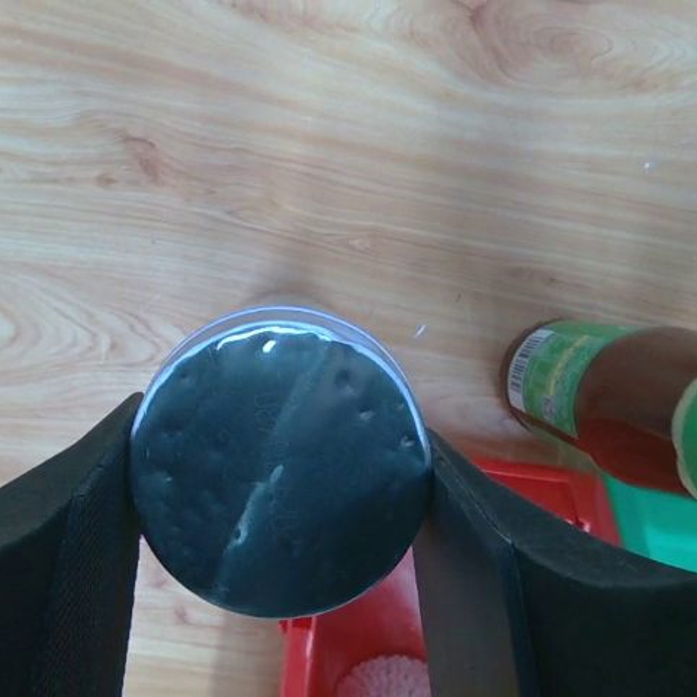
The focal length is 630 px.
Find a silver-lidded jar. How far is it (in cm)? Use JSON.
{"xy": [282, 479], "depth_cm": 11.2}
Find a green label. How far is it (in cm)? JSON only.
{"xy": [556, 355], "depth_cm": 23.1}
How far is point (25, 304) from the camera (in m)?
0.28
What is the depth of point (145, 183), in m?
0.28
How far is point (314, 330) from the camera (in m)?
0.11
